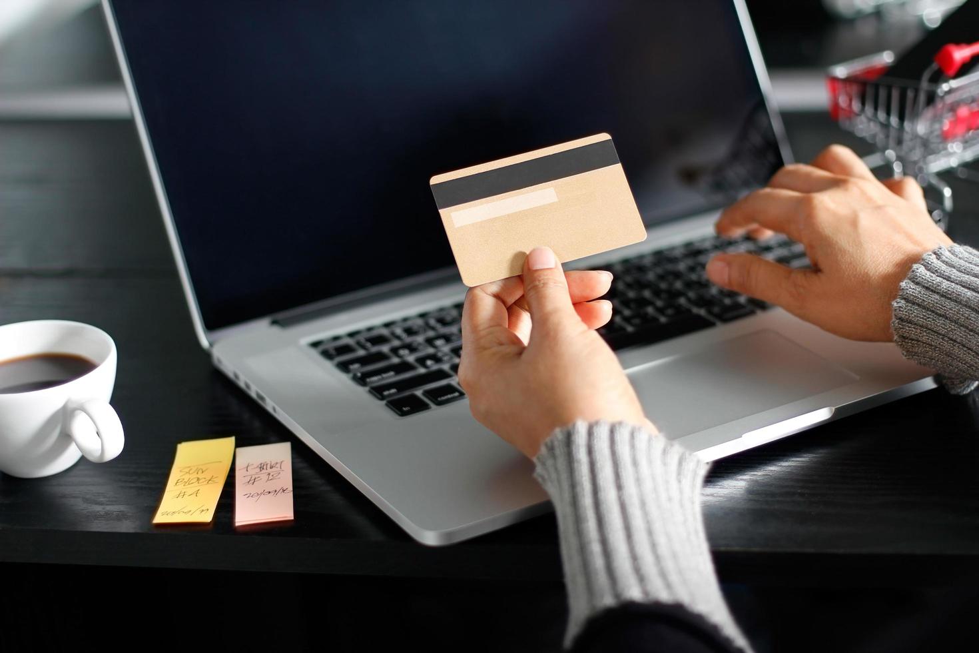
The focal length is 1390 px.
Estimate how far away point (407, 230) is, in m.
0.78
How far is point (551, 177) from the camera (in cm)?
62.4
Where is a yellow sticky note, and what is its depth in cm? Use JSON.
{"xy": [196, 481], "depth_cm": 63.4}
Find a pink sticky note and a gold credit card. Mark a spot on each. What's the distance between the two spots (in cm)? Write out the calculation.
Pink sticky note: at (264, 484), depth ≈ 62.7 cm
Gold credit card: at (537, 206), depth ≈ 62.0 cm
Difference in the image plane ≈ 17.4 cm
Depth difference = 62.7 − 62.0 = 0.7 cm
Total distance = √(difference in the image plane² + depth difference²) = √(17.4² + 0.7²) = 17.4 cm
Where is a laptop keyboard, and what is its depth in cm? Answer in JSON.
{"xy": [635, 321], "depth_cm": 73.2}
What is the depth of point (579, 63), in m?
0.81
